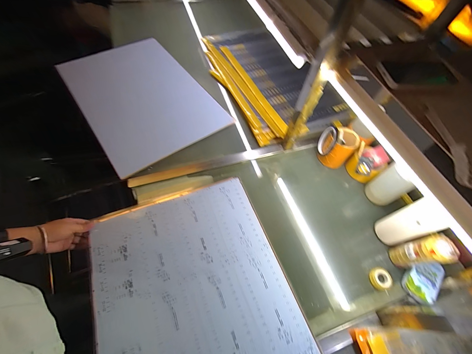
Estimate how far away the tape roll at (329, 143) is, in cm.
66.4
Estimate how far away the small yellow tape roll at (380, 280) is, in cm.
52.3
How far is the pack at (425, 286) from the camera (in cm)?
51.4
